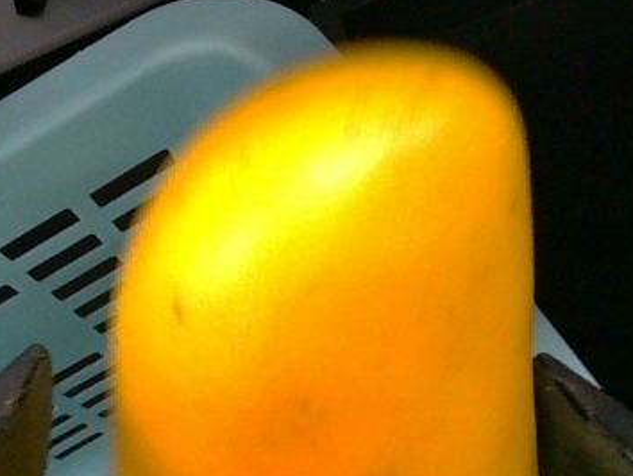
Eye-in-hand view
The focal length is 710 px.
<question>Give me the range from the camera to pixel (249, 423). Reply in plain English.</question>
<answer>The camera sees pixel (249, 423) at a depth of 3.0 in.</answer>
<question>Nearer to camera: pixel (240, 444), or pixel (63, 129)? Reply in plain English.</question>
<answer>Of pixel (240, 444) and pixel (63, 129), nearest the camera position is pixel (240, 444).</answer>
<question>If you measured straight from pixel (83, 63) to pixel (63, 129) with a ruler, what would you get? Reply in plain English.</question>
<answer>The vector from pixel (83, 63) to pixel (63, 129) has a length of 0.7 in.</answer>
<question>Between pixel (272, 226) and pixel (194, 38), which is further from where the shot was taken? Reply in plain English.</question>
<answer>Out of pixel (194, 38) and pixel (272, 226), the one further from the camera is pixel (194, 38).</answer>
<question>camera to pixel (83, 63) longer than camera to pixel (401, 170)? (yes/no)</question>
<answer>yes</answer>
